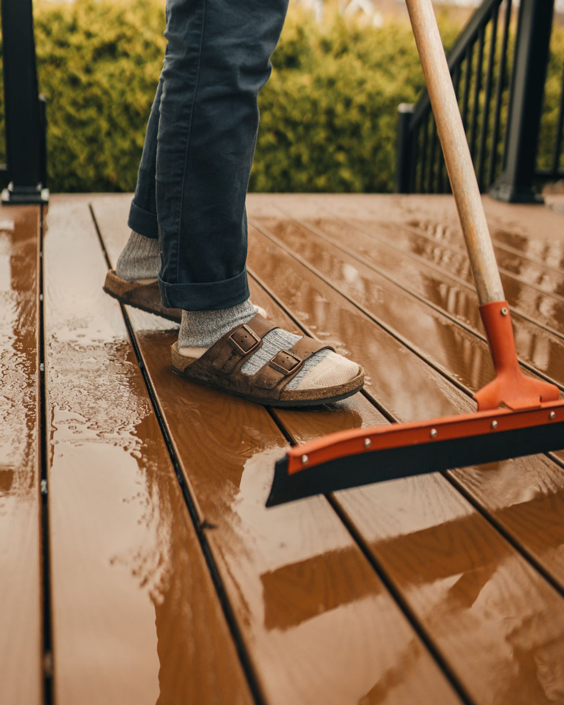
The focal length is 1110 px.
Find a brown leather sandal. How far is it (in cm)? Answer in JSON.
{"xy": [268, 376], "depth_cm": 153.1}
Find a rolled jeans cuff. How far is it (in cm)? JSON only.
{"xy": [206, 294], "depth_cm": 152.9}
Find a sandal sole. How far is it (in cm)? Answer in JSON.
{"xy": [296, 393], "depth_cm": 152.0}
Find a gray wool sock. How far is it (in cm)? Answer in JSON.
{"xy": [238, 316], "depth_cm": 157.8}
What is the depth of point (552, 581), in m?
1.199
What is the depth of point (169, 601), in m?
1.152
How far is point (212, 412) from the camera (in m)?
1.513
